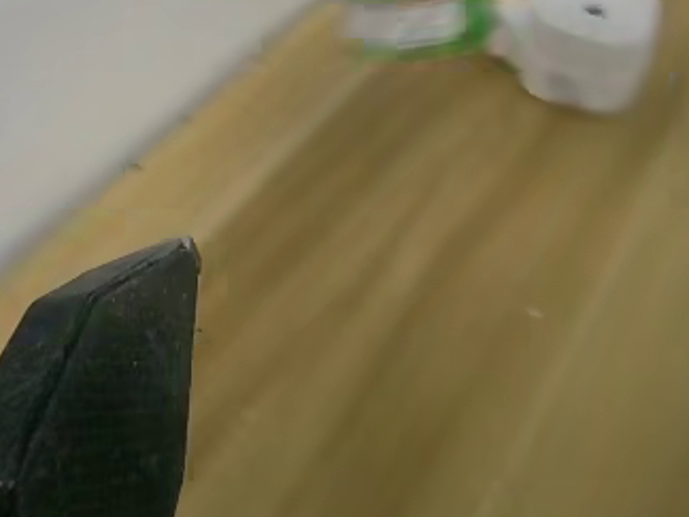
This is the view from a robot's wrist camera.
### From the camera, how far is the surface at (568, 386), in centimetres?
32.4 centimetres

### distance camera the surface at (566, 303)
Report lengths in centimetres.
34.8 centimetres

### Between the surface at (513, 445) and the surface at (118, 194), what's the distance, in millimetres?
193 millimetres

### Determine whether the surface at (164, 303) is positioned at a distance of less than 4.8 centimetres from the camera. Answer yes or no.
no

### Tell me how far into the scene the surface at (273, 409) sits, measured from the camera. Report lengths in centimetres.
30.8 centimetres

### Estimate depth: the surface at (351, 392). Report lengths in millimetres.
315 millimetres

